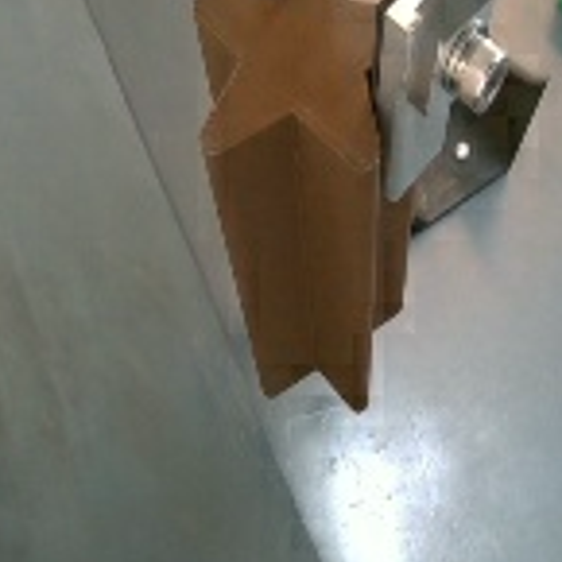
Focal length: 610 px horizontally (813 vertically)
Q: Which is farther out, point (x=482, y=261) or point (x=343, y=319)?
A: point (x=482, y=261)
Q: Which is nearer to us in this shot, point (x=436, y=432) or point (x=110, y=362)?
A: point (x=110, y=362)
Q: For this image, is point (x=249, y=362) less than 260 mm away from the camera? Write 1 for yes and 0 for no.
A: 0
